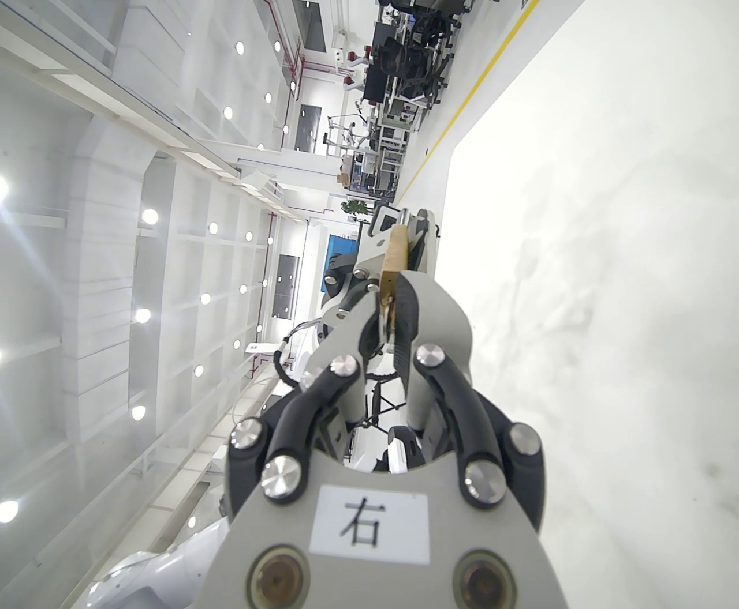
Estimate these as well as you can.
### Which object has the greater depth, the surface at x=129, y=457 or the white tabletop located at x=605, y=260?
the surface at x=129, y=457

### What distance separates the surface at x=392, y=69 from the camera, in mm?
about 3801 millimetres

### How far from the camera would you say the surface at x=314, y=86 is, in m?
about 6.389 metres

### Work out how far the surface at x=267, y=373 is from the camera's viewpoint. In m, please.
about 6.276 metres

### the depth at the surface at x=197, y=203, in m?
about 4.272 metres

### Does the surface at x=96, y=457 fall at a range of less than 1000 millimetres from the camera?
no

